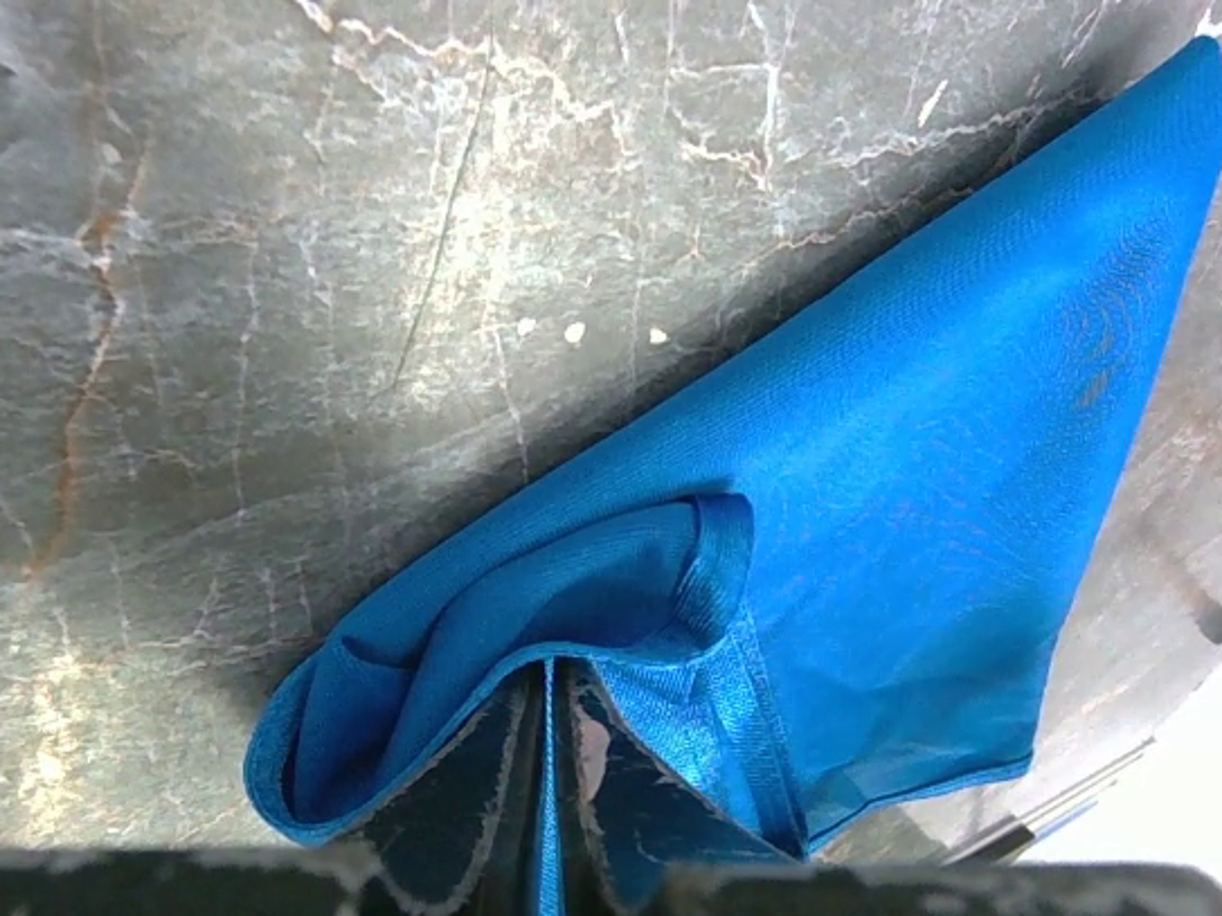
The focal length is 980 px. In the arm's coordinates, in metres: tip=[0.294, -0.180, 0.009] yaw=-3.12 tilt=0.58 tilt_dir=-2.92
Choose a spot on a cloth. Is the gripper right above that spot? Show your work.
Cloth: pixel (802, 557)
Going straight down, the gripper lands at: (529, 648)
Error right in the picture ~ 0.047 m
Error up in the picture ~ 0.003 m
Picture right, in the arm's axes = (cos(yaw), sin(yaw)) = (cos(-3.12), sin(-3.12)) = (-1.000, -0.022)
Picture up, in the arm's axes = (-sin(yaw), cos(yaw)) = (0.022, -1.000)
Move = error right * picture right + error up * picture up = 0.047 * (-1.000, -0.022) + 0.003 * (0.022, -1.000) = (-0.047, -0.004) m
Target = tip + move = (0.294, -0.180) + (-0.047, -0.004) = (0.247, -0.184) m
Distance to move = sqrt((-0.047)**2 + (-0.004)**2) = 0.047 m
Lined up (within 0.02 m)? 0.047 >= 0.02, so no
